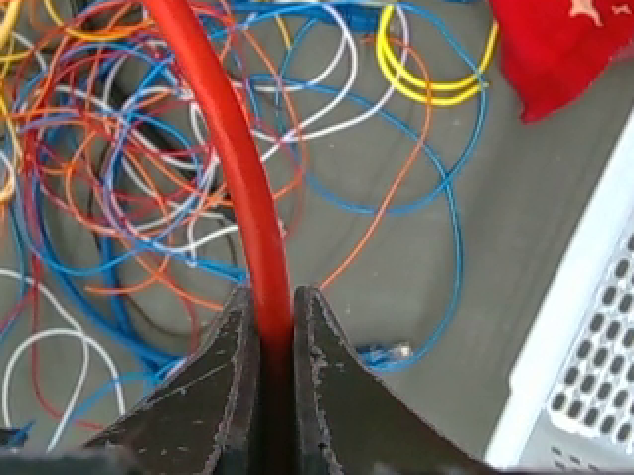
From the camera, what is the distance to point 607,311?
422mm

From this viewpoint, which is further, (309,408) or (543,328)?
(543,328)

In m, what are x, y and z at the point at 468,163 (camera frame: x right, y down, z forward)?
(0.082, -0.040, 0.424)

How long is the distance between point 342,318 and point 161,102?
15.4 cm

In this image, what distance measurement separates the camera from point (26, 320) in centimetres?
43.2

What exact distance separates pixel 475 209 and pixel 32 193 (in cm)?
24.2

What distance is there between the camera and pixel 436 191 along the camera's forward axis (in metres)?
0.423

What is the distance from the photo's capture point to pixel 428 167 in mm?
424

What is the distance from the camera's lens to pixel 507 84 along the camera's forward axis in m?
0.421

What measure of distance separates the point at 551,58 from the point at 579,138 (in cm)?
5.5

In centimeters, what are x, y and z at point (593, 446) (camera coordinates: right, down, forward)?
(14.8, 11.1, 42.4)

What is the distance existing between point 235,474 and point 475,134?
373 mm

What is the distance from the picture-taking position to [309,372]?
10.1 cm

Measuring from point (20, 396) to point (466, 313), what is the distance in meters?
0.251

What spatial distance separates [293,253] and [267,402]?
0.336 meters

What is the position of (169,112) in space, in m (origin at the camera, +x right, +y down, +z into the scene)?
(-0.080, -0.068, 0.420)

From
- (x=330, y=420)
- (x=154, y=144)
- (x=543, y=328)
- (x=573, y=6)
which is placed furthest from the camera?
(x=154, y=144)

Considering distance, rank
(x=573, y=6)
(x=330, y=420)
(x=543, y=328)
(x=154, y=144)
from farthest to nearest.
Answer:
1. (x=154, y=144)
2. (x=573, y=6)
3. (x=543, y=328)
4. (x=330, y=420)

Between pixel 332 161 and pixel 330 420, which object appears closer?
pixel 330 420

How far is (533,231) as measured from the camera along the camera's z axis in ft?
1.397

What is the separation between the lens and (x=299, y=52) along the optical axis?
0.420 m

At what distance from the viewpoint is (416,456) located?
7.8 cm
